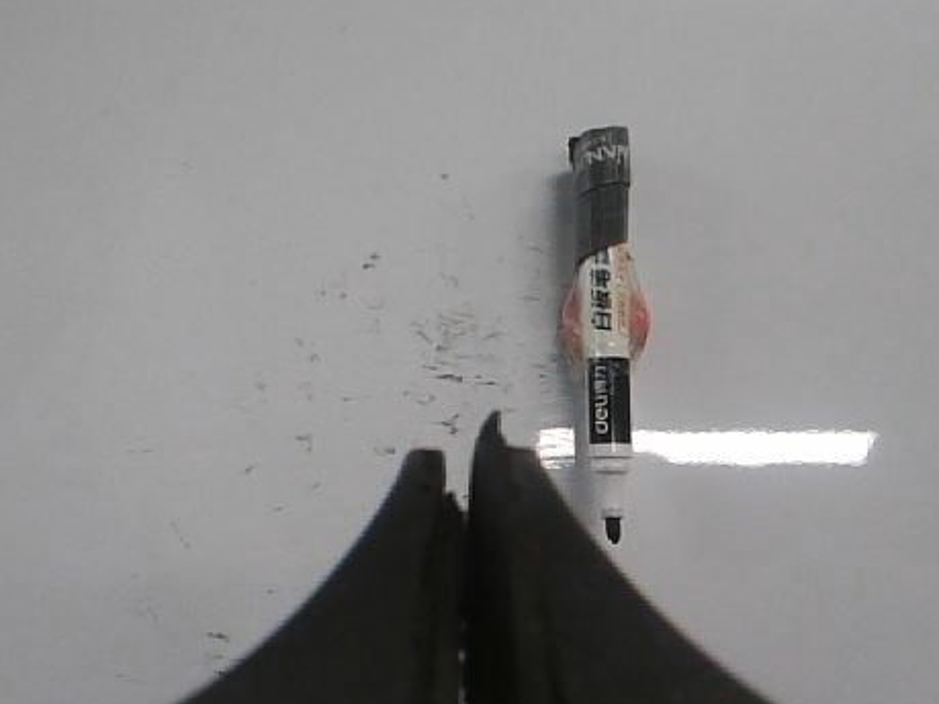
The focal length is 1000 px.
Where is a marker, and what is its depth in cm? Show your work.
Position in the image: (604, 318)
Edges: (563, 334), (647, 334)
Size in the image = 647 - 563 = 84 px
Real size: about 2.8 cm
Depth = focal length * real size / size in the image = 1000 * 2.8 / 84 = 33.3 cm
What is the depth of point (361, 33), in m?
0.37
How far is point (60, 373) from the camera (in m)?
0.35
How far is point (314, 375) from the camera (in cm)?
34.6
